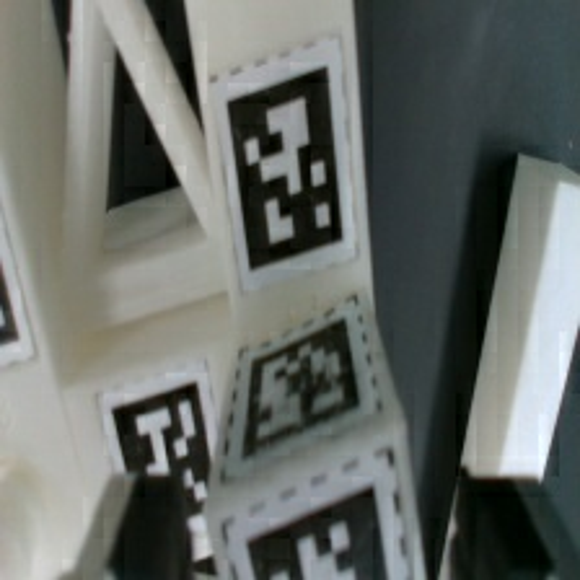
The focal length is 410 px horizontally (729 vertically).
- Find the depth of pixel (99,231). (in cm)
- Looks like 10.4 centimeters.
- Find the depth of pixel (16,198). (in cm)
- Looks like 8.8 centimeters.
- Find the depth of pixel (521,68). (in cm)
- Looks like 17.8 centimeters.
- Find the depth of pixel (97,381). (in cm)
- Looks like 9.7 centimeters.
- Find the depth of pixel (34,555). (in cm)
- Looks like 10.0 centimeters.
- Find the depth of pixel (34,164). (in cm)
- Looks like 9.3 centimeters.
